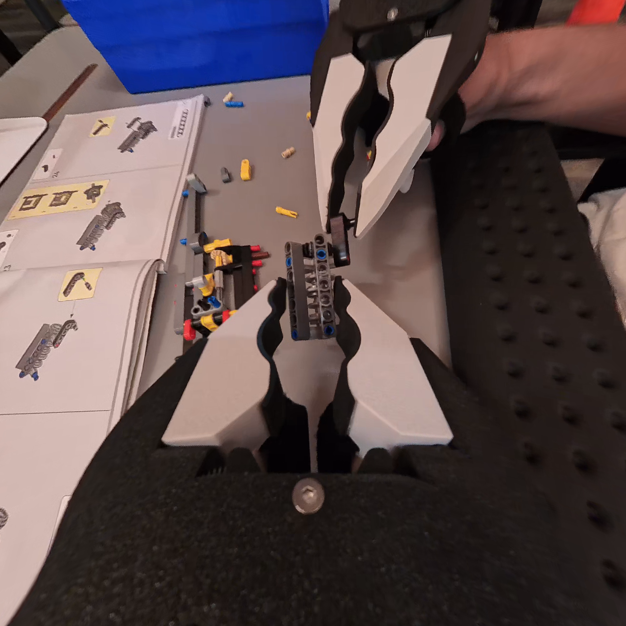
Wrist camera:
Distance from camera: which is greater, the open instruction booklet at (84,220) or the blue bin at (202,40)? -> the blue bin
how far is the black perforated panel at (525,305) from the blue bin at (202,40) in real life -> 0.444 m
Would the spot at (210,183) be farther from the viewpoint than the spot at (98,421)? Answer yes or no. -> yes
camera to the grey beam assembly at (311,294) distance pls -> 0.142 m
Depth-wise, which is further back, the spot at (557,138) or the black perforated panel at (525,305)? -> the spot at (557,138)
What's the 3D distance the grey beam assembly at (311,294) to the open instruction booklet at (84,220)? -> 0.270 m
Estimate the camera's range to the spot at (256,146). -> 0.295 m
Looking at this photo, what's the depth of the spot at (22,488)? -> 0.164 m
